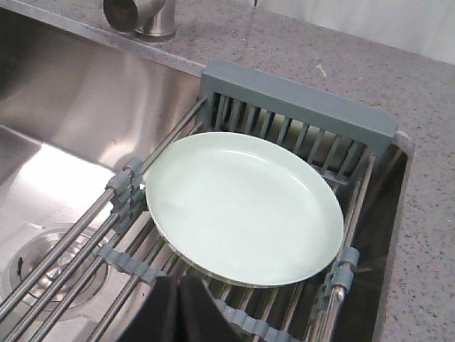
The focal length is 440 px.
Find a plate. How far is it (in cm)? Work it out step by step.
Position in the image: (244, 210)
Edge pixels: (152, 164), (335, 256)
Span in pixels = √((335 − 152)² + (256 − 164)²) = 205 px
Real span ≈ 17.1 cm
Distance = focal length × real span ÷ span in pixels = 440 × 17.1 ÷ 205 = 36.7 cm
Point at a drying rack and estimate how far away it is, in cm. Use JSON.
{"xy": [343, 136], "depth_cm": 41.3}
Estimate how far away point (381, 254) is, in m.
0.33
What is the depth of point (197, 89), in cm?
47.0
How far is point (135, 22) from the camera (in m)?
0.44
